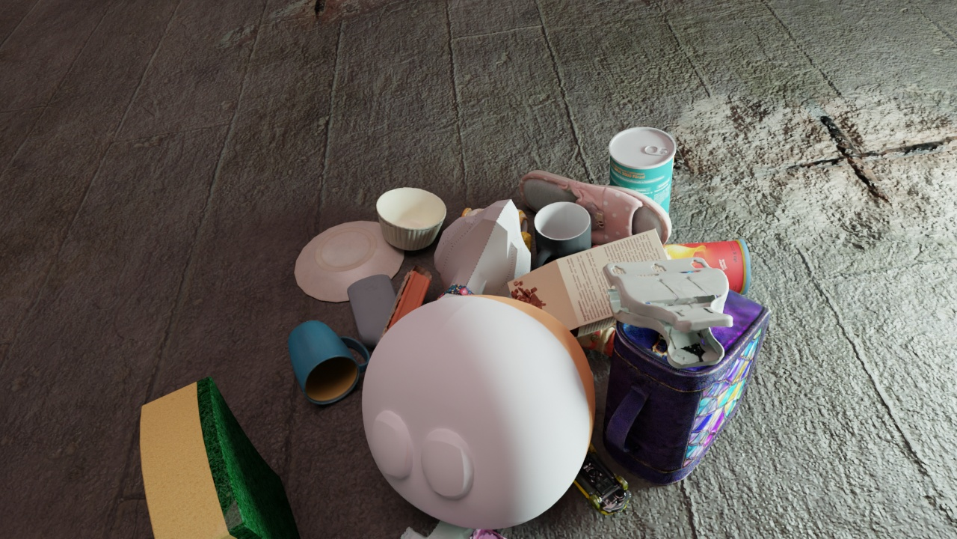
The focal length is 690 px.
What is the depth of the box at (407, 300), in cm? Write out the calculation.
Edge pixels: (409, 271), (383, 335)
Actual size ≈ 10.0 cm
Size in pixels = √((409 − 383)² + (335 − 271)²) = 69 px
Distance = focal length × actual size / size in pixels = 690 × 10.0 / 69 = 100.0 cm
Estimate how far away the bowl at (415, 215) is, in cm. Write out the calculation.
Edge pixels: (376, 212), (446, 212)
Actual size ≈ 11.7 cm
Size in pixels = 446 − 376 = 70 px
Distance = focal length × actual size / size in pixels = 690 × 11.7 / 70 = 115.3 cm
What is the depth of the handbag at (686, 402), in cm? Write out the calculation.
Edge pixels: (612, 458), (768, 311)
Actual size ≈ 25.3 cm
Size in pixels = √((768 − 612)² + (458 − 311)²) = 214 px
Distance = focal length × actual size / size in pixels = 690 × 25.3 / 214 = 81.6 cm
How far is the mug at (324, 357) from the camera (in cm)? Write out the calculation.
Edge pixels: (320, 321), (320, 405)
Actual size ≈ 12.1 cm
Size in pixels = 405 − 321 = 84 px
Distance = focal length × actual size / size in pixels = 690 × 12.1 / 84 = 99.4 cm
